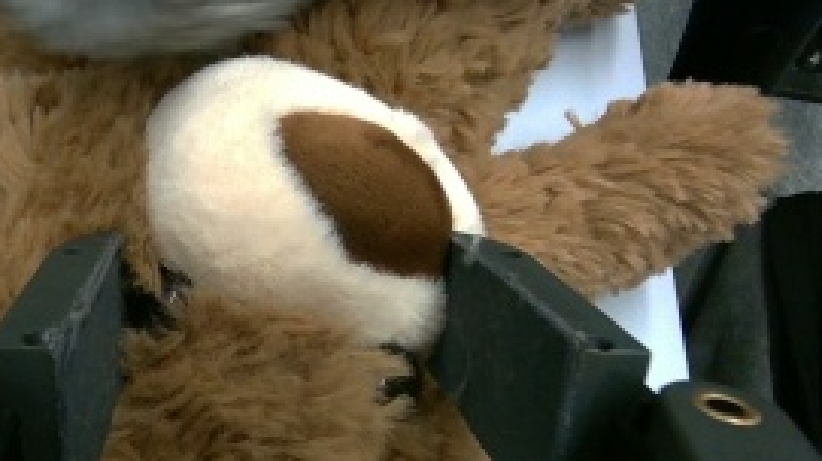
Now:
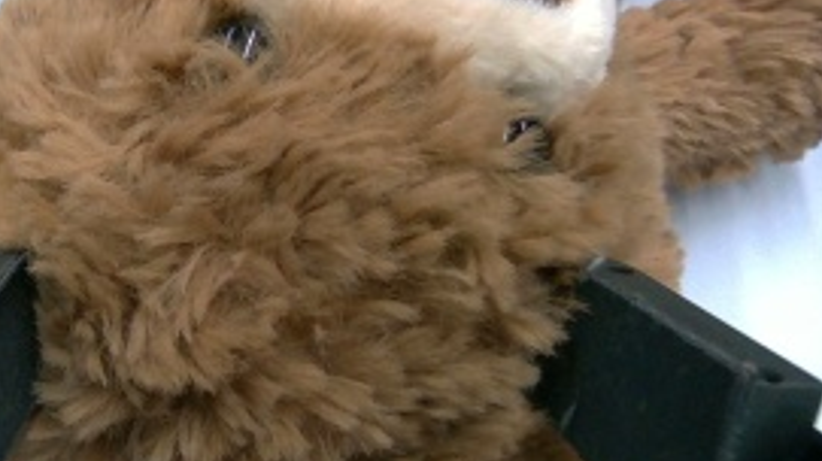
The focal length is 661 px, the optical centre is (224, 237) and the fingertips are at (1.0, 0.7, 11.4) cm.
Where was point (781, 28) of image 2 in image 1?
[626, 198]
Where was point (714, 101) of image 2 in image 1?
[568, 252]
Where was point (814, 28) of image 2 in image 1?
[652, 203]
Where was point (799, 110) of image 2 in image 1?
[634, 266]
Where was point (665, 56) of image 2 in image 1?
[532, 210]
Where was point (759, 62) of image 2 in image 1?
[607, 225]
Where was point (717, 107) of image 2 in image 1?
[570, 257]
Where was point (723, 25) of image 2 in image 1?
[583, 187]
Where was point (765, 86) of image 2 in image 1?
[610, 245]
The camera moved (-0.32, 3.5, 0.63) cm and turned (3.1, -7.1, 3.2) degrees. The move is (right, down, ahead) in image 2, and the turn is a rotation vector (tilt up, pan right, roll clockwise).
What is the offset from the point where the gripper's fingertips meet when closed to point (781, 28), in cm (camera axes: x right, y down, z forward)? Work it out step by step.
Same point in image 1: (626, 198)
Lens distortion: small
Corrected for the turn = (626, 198) rotated by (-3.1, 7.1, -3.2) degrees = (744, 205)
Shift in y = 205 - 28 = 177 px
Pixels from centre = 205 - 237 = -32 px
Depth = (focal length · move down - pixels from centre · move ahead) / shift = (661 · 3.5 - (-32) · 0.63) / 177 = (2313.5 - (-20.16)) / 177 = 2333.66 / 177 = 13.2 cm
Right of the camera = (x - centre x) · depth / focal length = (781 - 224) · 13.2 / 661 = 11.1 cm
Down from the camera = (y - centre y) · depth / focal length = (28 - 237) · 13.2 / 661 = -4.2 cm
From the fingertips = (right, down, depth) - fingertips = (11.1, -4.2, 13.2) - (1.0, 0.7, 11.4) = (10.1, -4.9, 1.8) cm
Between the fingers? no
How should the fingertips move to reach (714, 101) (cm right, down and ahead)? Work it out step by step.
Same point in image 1: (568, 252)
Lens distortion: small
Corrected for the turn = (568, 252) rotated by (-3.1, 7.1, -3.2) degrees = (682, 267)
Shift in y = 267 - 101 = 166 px
Pixels from centre = 267 - 237 = 30 px
Depth = (focal length · move down - pixels from centre · move ahead) / shift = (661 · 3.5 - 30 · 0.63) / 166 = (2313.5 - 18.9) / 166 = 2294.6 / 166 = 13.8 cm
Right of the camera = (x - centre x) · depth / focal length = (714 - 224) · 13.8 / 661 = 10.2 cm
Down from the camera = (y - centre y) · depth / focal length = (101 - 237) · 13.8 / 661 = -2.8 cm
From the fingertips = (right, down, depth) - fingertips = (10.2, -2.8, 13.8) - (1.0, 0.7, 11.4) = (9.2, -3.5, 2.4) cm
Between the fingers? no
